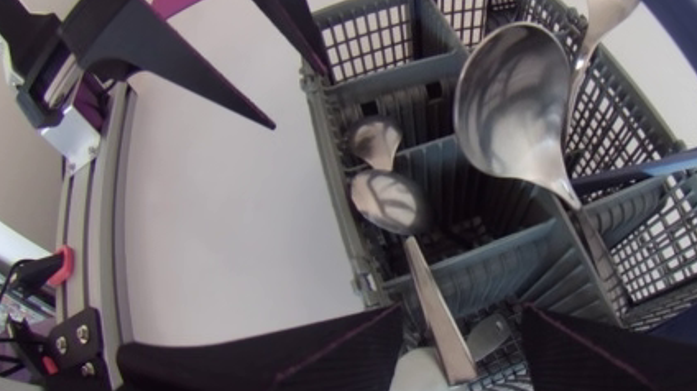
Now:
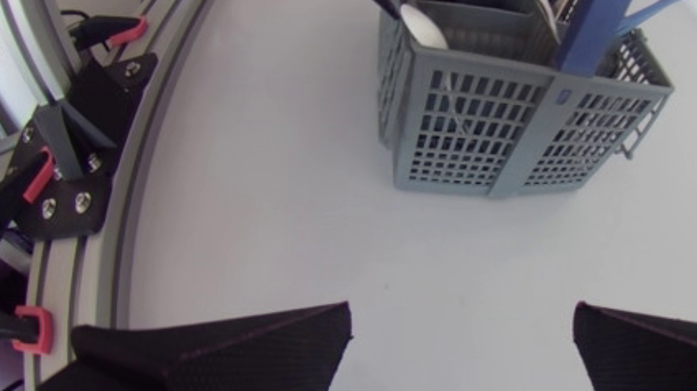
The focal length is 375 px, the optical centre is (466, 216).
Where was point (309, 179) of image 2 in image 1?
out of view
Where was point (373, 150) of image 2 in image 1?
hidden
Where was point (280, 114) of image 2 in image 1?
[236, 336]
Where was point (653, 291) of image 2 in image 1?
out of view
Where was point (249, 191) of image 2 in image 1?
out of view
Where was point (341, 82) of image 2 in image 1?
[281, 273]
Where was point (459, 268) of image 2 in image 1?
out of view
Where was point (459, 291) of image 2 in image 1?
out of view
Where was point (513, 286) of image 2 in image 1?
out of view
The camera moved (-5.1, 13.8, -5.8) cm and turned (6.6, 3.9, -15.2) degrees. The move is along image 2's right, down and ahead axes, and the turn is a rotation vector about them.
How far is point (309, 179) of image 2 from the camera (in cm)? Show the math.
Same point in image 1: out of view, so can't triangulate
Estimated depth: about 23.3 cm
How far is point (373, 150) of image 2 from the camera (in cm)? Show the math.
Same point in image 1: hidden, so can't triangulate
Estimated depth: about 25.6 cm
